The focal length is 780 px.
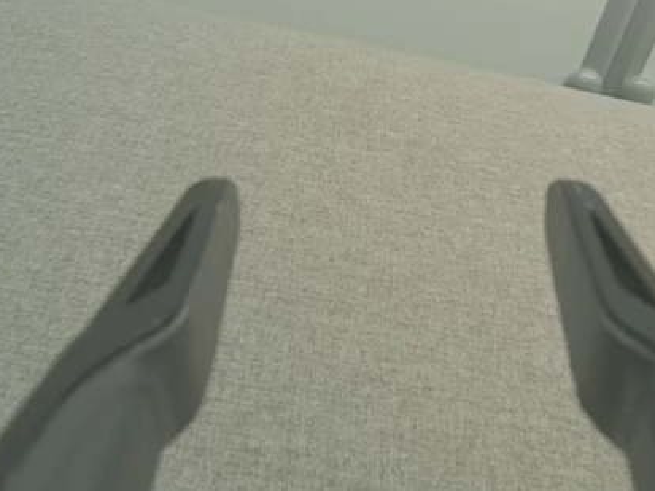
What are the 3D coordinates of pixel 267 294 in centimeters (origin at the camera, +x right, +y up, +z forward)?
(-1.9, -1.6, 26.4)

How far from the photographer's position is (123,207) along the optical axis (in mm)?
285

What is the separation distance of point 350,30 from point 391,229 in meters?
0.49

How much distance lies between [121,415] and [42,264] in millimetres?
193

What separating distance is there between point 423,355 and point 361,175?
3.72 inches

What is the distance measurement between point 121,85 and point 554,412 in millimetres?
230

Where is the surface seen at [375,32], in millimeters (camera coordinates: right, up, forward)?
(49, 210, 745)

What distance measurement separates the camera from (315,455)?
8.84 inches

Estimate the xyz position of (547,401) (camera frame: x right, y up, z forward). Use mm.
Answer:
(71, -50, 251)

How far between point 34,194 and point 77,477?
0.23 meters

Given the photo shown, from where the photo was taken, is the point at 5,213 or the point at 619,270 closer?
the point at 619,270

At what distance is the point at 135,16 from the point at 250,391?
0.836ft

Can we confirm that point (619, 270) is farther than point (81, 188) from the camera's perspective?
No

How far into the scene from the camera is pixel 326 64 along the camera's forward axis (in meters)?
0.41

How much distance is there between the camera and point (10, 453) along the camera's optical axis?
7.2 centimetres

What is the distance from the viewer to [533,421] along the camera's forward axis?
0.801ft

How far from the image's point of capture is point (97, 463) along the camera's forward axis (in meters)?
0.07

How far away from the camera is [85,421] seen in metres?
0.08

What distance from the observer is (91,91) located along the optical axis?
34.1 cm

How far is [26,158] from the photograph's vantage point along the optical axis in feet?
0.98
